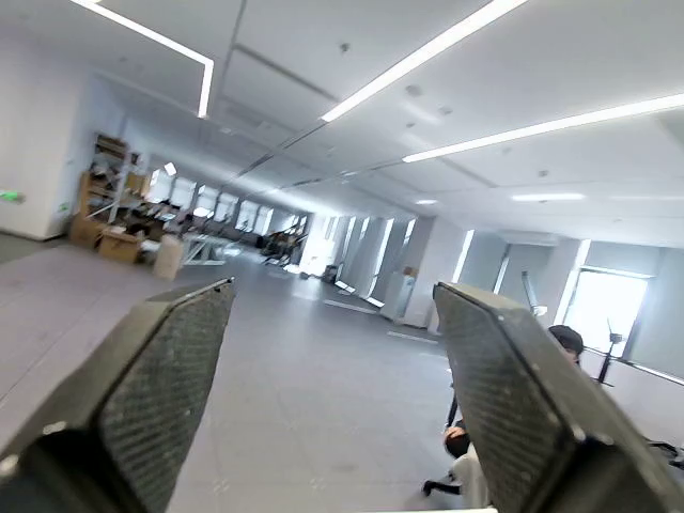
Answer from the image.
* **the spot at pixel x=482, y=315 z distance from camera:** 7.0 centimetres
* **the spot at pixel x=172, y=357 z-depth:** 6.7 centimetres
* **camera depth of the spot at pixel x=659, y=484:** 3.9 centimetres
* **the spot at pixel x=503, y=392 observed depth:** 6.3 centimetres
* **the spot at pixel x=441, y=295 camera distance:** 9.5 centimetres
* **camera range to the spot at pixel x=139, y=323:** 6.4 centimetres
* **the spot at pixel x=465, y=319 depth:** 7.9 centimetres
